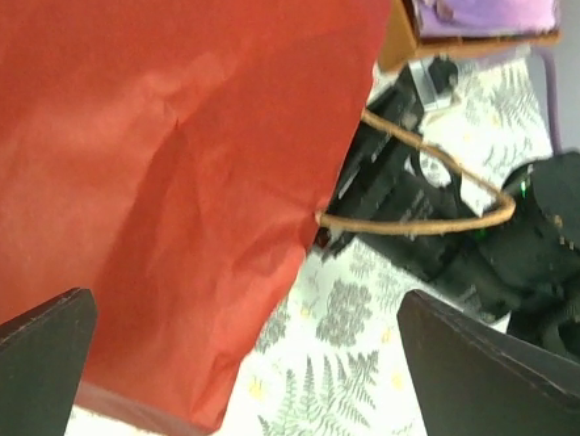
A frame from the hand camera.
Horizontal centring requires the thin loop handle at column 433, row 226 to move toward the left.
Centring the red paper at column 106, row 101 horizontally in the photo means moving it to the right.
